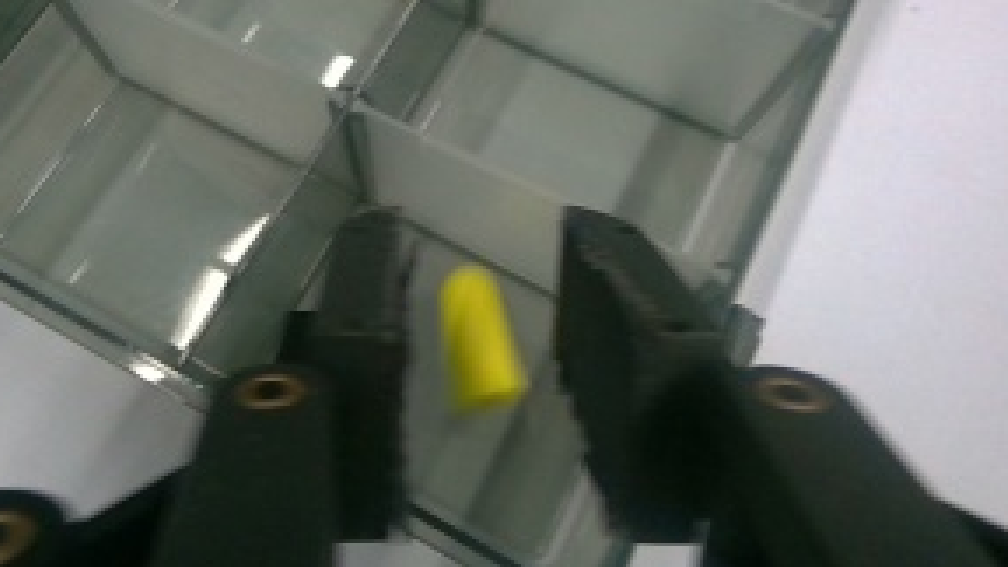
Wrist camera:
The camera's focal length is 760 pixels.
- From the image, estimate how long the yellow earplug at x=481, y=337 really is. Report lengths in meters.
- 0.03 meters end to end.
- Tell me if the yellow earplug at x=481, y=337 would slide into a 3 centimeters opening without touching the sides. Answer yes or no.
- Yes
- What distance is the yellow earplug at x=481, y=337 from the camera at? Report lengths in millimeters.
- It's about 134 millimeters away.
